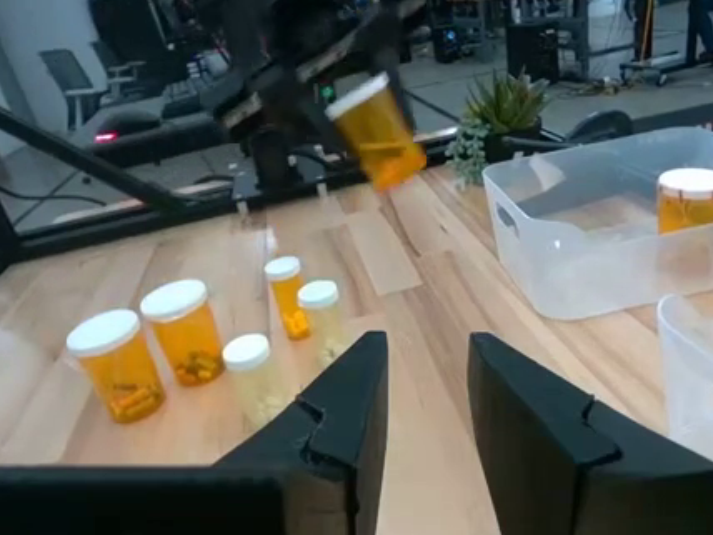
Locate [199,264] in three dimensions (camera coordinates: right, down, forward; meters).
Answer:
(-0.170, -0.004, 0.592)

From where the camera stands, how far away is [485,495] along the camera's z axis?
261 millimetres

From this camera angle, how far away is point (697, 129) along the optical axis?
1.475 feet

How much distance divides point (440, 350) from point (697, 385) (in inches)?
6.44

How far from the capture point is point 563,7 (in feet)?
13.998

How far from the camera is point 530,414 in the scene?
0.236 ft

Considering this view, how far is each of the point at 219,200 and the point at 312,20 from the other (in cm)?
40.4

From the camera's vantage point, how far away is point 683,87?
3.887 m

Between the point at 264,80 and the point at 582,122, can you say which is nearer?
the point at 264,80

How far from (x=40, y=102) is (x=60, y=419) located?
5.119 meters

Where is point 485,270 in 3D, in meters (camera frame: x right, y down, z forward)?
(0.112, 0.003, 0.458)

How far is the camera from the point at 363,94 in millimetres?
333

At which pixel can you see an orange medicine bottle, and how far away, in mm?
(382, 134), 343 mm

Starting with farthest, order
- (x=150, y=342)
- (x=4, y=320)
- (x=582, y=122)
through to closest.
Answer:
(x=582, y=122) > (x=4, y=320) > (x=150, y=342)

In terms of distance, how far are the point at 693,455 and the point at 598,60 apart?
5.050 m

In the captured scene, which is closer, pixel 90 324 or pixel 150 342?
pixel 90 324

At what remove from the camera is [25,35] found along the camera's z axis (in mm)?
4363

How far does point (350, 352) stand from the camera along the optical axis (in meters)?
0.095
